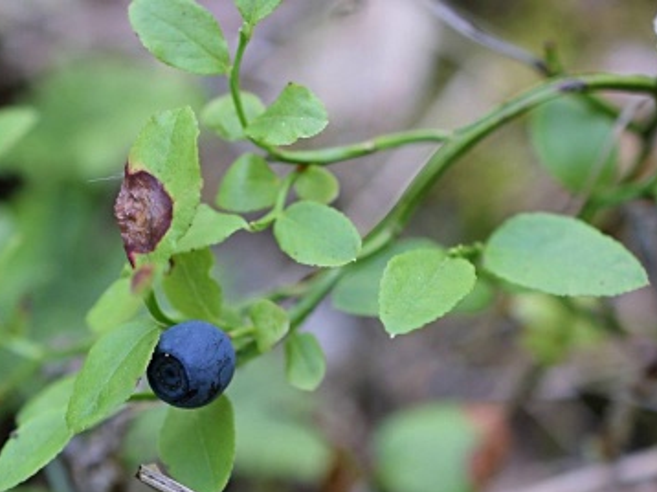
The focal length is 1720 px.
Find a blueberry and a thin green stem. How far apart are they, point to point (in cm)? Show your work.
Blueberry: pixel (191, 364), depth ~ 13.7 cm
Thin green stem: pixel (445, 166), depth ~ 16.3 cm
Difference in the image plane ~ 3.0 cm
Depth difference = 16.3 - 13.7 = 2.6 cm
Total distance = sqrt(difference in the image plane**2 + depth difference**2) = sqrt(3.0**2 + 2.6**2) = 4.0 cm
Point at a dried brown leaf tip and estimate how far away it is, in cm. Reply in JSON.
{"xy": [142, 213], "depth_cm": 13.6}
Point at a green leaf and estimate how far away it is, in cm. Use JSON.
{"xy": [560, 257], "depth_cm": 14.8}
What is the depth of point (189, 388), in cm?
13.8
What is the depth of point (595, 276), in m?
0.145
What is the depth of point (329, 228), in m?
0.143
